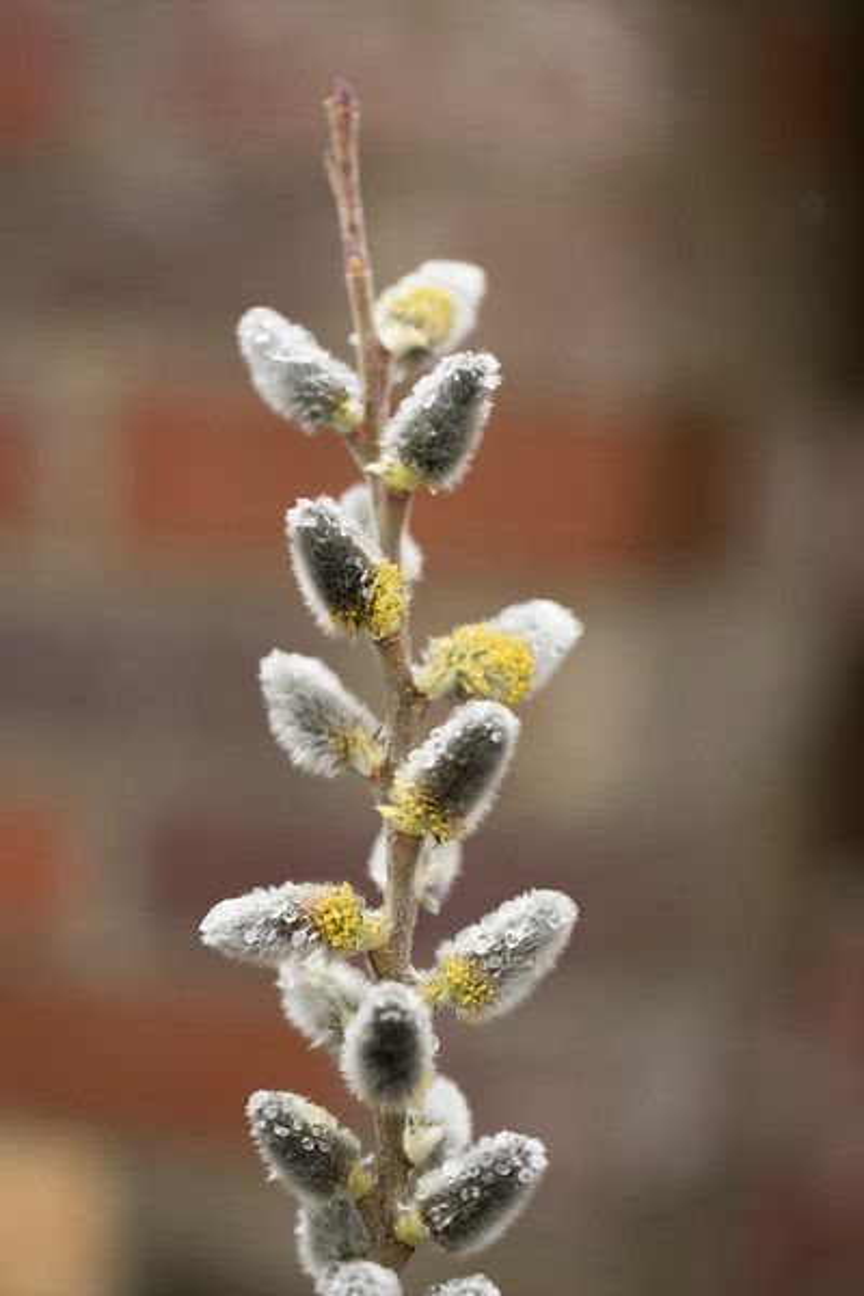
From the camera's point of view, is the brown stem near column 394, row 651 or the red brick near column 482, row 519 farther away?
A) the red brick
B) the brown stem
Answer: A
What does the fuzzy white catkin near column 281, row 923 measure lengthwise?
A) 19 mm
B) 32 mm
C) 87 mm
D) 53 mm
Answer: A
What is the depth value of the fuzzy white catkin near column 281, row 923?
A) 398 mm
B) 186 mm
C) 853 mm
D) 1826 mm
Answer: A
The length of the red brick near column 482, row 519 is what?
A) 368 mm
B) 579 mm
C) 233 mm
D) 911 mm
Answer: C
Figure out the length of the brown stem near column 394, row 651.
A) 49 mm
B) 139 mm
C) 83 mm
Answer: B
